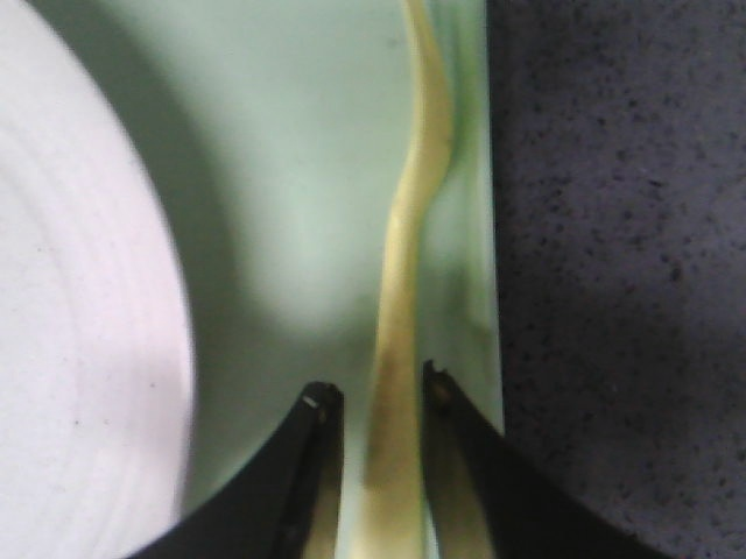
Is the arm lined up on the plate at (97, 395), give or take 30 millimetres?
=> no
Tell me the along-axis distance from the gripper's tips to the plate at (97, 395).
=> about 29 millimetres
